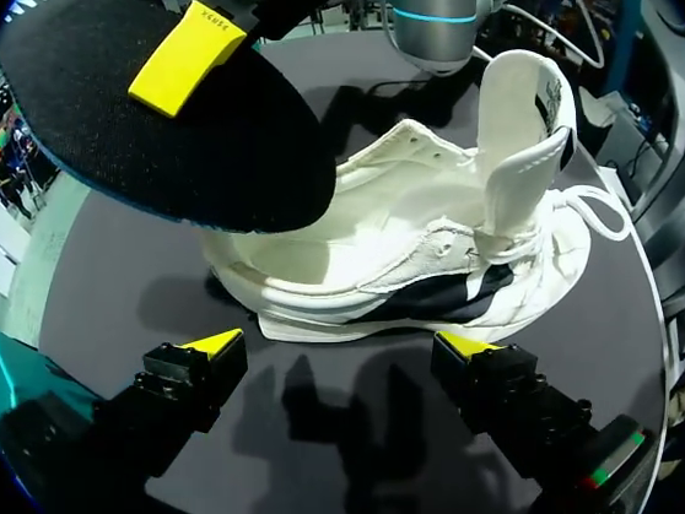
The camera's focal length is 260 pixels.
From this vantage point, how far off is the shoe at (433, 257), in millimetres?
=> 96
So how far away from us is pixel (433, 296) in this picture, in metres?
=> 0.120
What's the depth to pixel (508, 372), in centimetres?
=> 6.3
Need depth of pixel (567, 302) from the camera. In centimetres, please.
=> 17.2
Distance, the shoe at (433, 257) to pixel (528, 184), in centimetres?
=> 4.5
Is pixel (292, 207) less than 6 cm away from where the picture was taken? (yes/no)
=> no
